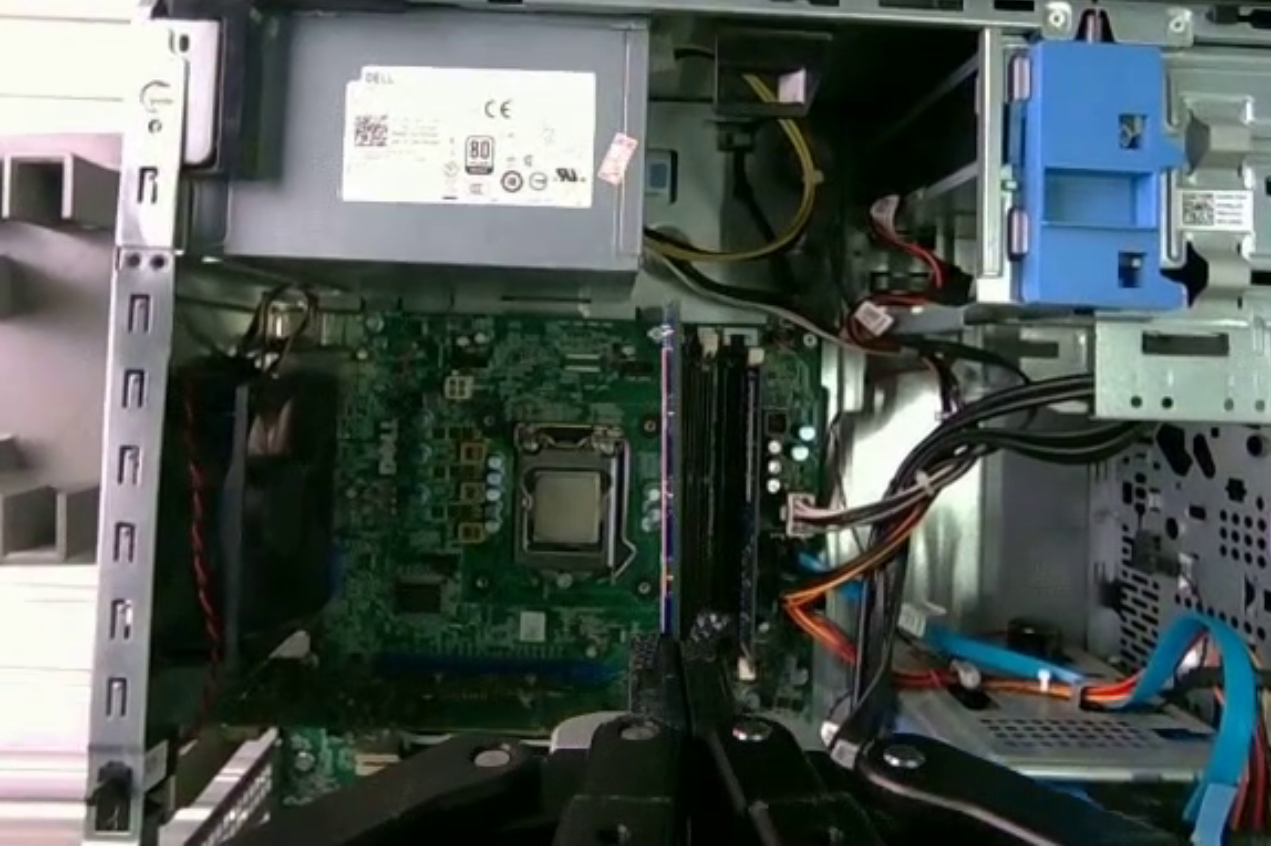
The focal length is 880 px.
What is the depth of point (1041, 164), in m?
0.26
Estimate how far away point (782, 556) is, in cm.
39.7
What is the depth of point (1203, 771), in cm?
26.2
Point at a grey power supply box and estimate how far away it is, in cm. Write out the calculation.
Position in the image: (441, 138)
Edge pixels: (259, 135), (642, 155)
Apparent size = sqrt((642 - 259)**2 + (155 - 135)**2) = 384 px
Actual size ~ 11.9 cm
Distance from the camera = focal length * actual size / apparent size = 880 * 11.9 / 384 = 27.3 cm
